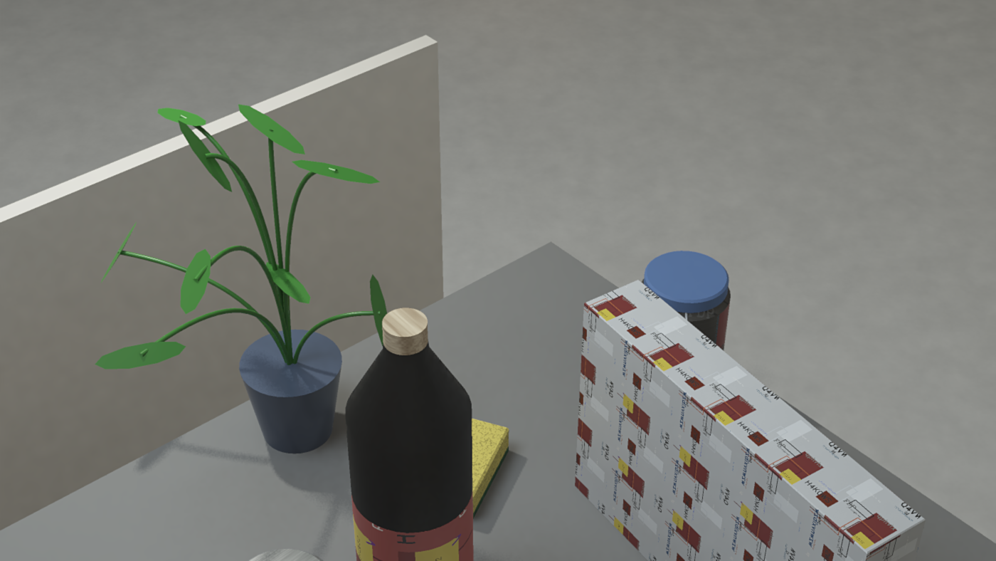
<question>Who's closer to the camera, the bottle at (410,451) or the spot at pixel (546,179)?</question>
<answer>bottle at (410,451)</answer>
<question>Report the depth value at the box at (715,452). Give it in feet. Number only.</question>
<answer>3.6</answer>
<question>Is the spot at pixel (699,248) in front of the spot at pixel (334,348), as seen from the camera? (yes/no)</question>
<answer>No</answer>
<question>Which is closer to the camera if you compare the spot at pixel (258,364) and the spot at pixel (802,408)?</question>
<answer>spot at pixel (258,364)</answer>
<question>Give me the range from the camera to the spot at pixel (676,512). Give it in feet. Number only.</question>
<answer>3.9</answer>
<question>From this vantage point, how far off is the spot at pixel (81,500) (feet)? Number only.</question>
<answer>4.3</answer>
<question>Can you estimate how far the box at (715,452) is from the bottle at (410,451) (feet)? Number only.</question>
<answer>0.8</answer>
